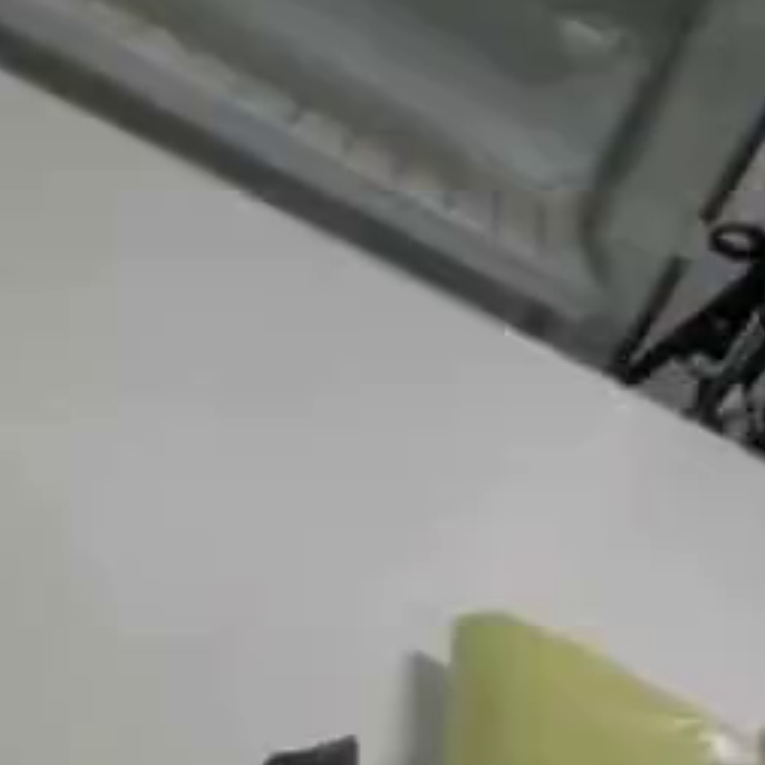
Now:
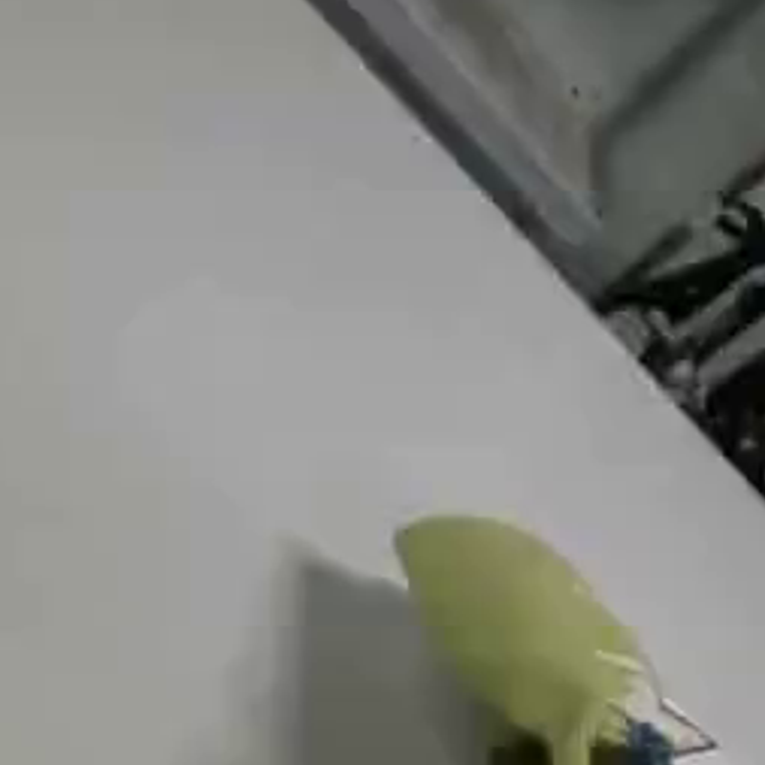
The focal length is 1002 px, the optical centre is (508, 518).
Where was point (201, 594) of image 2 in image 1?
[198, 716]
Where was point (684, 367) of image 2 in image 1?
[734, 395]
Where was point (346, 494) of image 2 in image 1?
[341, 595]
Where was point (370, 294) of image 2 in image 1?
[342, 417]
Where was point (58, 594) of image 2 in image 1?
[54, 747]
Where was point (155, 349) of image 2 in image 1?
[125, 519]
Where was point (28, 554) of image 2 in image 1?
[20, 720]
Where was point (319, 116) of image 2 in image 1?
[266, 281]
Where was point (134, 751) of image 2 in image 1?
out of view
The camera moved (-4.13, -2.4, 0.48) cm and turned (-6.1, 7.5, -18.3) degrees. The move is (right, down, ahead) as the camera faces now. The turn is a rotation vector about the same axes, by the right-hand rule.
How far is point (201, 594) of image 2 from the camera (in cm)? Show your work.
Match in image 1: (198, 716)
Lens distortion: small
Corrected for the turn = (198, 716) rotated by (6.1, -7.5, 18.3) degrees = (21, 484)
Shift in x = 21 - 201 = -180 px
Pixels from centre = 21 - 508 = -487 px
Depth = (focal length * move right - pixels from centre * move ahead) / shift = (1002 * (-4.13) - (-487) * 0.48) / (-180) = (-4138.26 - (-233.76)) / (-180) = -3904.5 / (-180) = 21.7 cm
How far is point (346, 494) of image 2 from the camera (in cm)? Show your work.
Match in image 1: (341, 595)
Lens distortion: small
Corrected for the turn = (341, 595) rotated by (6.1, -7.5, 18.3) degrees = (205, 411)
Shift in x = 205 - 346 = -141 px
Pixels from centre = 205 - 508 = -303 px
Depth = (focal length * move right - pixels from centre * move ahead) / shift = (1002 * (-4.13) - (-303) * 0.48) / (-141) = (-4138.26 - (-145.44)) / (-141) = -3992.82 / (-141) = 28.3 cm
